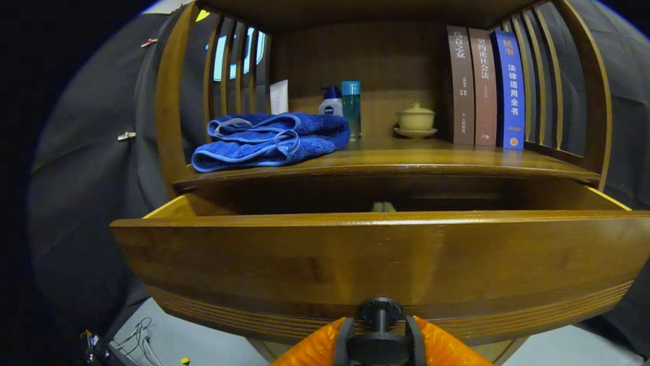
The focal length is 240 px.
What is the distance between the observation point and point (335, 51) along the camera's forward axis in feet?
1.676

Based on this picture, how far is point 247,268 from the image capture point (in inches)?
5.67

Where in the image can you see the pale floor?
[161,352]

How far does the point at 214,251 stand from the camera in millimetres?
148

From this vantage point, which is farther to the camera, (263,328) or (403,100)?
(403,100)

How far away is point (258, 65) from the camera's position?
49.7cm

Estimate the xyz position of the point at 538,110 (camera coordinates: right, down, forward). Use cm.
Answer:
(32.8, -16.4, 26.9)

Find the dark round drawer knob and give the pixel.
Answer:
[378, 327]

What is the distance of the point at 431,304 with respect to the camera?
12.0 centimetres

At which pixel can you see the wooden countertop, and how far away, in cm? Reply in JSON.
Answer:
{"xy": [413, 159], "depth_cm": 23.3}

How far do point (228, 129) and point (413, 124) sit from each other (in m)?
0.318

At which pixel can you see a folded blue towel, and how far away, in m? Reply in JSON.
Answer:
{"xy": [271, 140], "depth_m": 0.280}

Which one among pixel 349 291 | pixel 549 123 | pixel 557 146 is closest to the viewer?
pixel 349 291

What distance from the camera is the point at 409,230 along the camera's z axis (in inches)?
4.49

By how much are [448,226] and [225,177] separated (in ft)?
0.759

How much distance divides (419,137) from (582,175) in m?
0.307

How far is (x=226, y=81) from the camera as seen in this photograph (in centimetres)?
37.5

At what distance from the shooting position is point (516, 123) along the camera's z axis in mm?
297

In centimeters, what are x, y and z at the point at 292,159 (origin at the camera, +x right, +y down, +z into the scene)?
(-3.5, -2.9, 25.7)

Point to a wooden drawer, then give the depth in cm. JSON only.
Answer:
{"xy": [384, 261], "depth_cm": 12.1}

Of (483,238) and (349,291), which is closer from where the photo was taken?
(483,238)

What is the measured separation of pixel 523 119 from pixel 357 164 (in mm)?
310
